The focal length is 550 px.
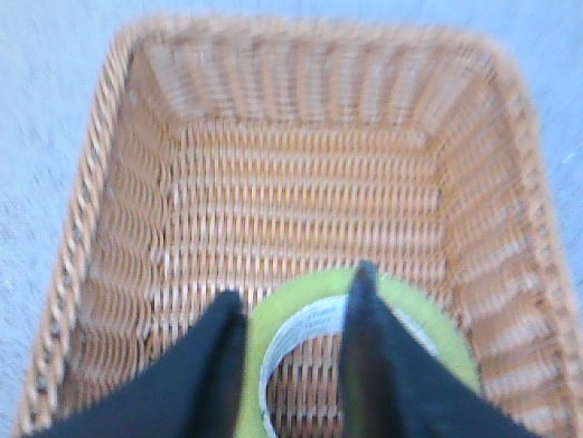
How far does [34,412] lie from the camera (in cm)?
22.7

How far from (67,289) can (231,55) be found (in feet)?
0.560

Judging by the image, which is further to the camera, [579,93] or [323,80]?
[579,93]

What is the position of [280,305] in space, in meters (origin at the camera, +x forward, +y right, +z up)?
(0.254, -0.005, -0.040)

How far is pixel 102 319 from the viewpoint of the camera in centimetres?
26.4

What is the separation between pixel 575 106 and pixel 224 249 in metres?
0.289

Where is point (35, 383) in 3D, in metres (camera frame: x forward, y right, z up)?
(0.231, -0.105, -0.067)

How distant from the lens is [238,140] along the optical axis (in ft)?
1.195

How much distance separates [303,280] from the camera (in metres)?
0.260

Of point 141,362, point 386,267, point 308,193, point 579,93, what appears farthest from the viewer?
point 579,93

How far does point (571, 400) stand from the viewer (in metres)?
0.243

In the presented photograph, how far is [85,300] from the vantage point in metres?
0.253

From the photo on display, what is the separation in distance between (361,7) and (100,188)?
0.285m

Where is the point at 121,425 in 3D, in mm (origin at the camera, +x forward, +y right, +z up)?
(68, -20, -25)

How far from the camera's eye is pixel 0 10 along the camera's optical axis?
0.421m

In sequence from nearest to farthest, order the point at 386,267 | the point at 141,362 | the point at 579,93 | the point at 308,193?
the point at 141,362 < the point at 386,267 < the point at 308,193 < the point at 579,93

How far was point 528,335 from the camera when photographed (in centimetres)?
26.9

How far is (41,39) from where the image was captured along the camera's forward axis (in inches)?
16.12

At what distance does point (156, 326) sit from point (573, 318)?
0.210 m

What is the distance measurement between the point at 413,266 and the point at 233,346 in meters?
0.239

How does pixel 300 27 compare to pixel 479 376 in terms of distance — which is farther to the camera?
pixel 300 27

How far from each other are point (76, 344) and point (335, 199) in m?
0.171
